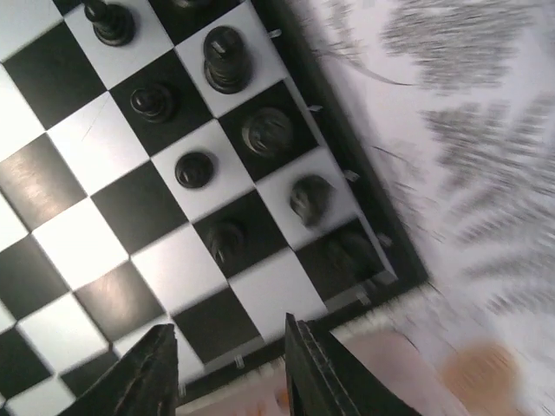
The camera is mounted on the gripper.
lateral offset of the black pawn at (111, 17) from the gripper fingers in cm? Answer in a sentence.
With respect to the gripper tips, the lateral displacement of the black pawn at (111, 17) is 4.5 cm left.
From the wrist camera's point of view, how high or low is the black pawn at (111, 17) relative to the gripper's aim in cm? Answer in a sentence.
In the gripper frame, the black pawn at (111, 17)'s up/down displacement from the approach line is 7.7 cm up.
